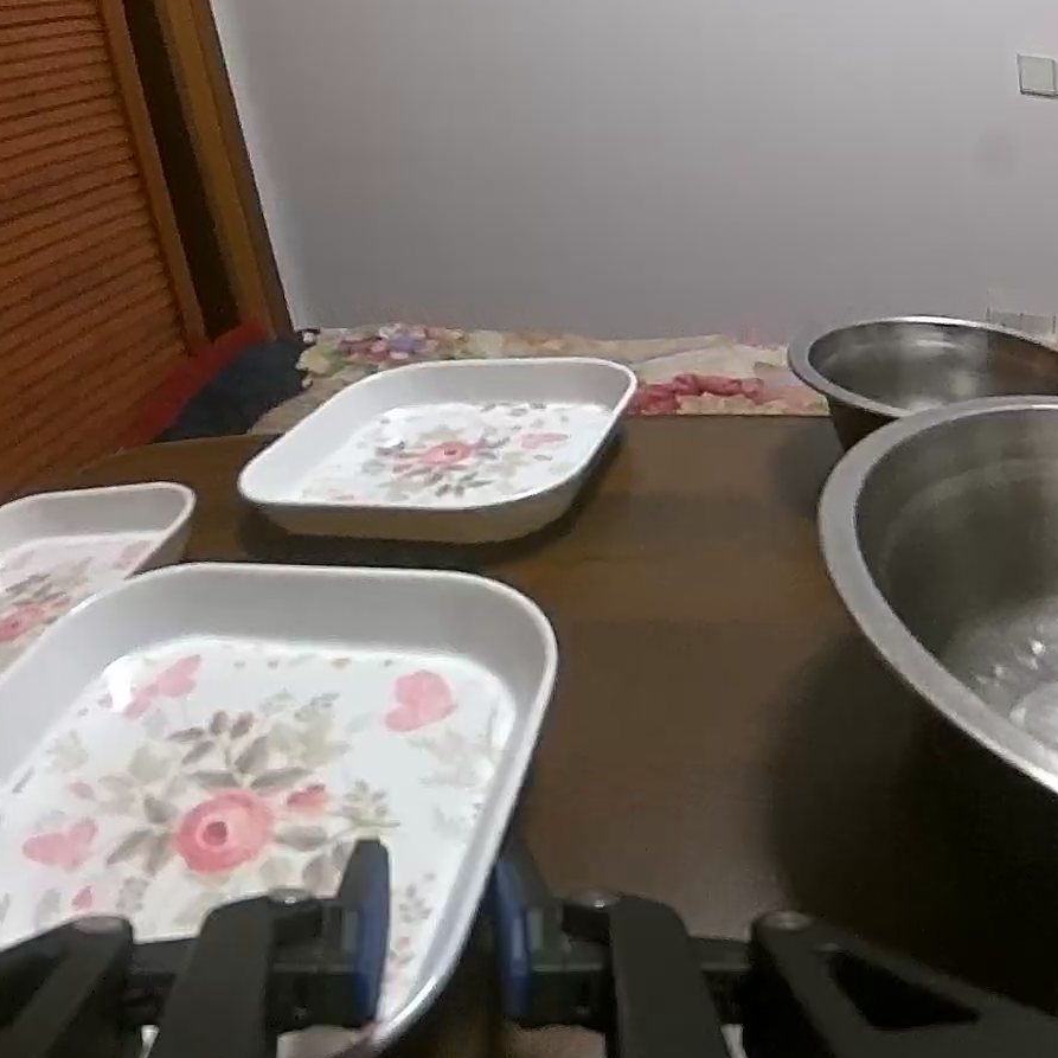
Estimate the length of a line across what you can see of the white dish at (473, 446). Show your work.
Actual span ≈ 14.9 cm
Edges: (256, 456), (602, 447)
Apparent span = sqrt((602 - 256)^2 + (456 - 447)^2) = 346 px
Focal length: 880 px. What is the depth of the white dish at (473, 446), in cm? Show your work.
Depth = focal length * actual span / apparent span = 880 * 14.9 / 346 = 37.9 cm
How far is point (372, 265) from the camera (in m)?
2.063
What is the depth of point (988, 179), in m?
1.387
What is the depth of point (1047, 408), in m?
0.209
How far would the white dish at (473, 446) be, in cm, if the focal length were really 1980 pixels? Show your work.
Depth = focal length * actual span / apparent span = 1980 * 14.9 / 346 = 85.3 cm
